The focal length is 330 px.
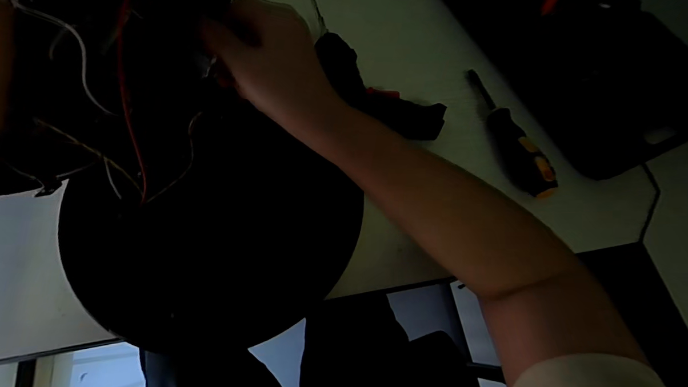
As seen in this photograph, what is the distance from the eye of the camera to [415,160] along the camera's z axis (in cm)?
26.6

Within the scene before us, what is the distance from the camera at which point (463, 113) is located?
39.0 centimetres

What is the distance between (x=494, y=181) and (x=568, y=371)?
0.207m

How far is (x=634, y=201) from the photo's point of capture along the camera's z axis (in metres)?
0.371

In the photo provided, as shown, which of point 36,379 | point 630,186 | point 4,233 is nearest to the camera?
point 4,233

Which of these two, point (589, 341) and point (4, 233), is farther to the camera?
point (4, 233)

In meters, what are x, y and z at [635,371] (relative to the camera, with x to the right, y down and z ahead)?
(0.164, 0.101, 0.187)

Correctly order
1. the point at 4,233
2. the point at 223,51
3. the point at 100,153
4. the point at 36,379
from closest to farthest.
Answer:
the point at 223,51 < the point at 100,153 < the point at 4,233 < the point at 36,379

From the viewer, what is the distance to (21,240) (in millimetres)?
328

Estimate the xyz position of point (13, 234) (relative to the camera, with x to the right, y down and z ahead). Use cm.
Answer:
(-32.6, 4.0, 32.8)

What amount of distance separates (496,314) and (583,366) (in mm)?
67

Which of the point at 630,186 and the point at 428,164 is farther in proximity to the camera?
the point at 630,186

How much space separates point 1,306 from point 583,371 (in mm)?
453

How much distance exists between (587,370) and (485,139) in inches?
9.52

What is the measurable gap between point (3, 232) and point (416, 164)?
400 millimetres

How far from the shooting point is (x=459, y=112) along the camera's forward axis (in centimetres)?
39.3

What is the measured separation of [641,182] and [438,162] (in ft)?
0.895

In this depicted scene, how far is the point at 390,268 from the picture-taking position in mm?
323

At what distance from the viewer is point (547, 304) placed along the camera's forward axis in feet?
0.772

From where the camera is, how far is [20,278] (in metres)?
0.310

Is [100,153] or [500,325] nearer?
[500,325]

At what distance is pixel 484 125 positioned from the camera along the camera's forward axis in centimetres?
37.5

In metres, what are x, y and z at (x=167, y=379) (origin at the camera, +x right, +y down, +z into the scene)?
(-0.253, 0.268, 0.478)
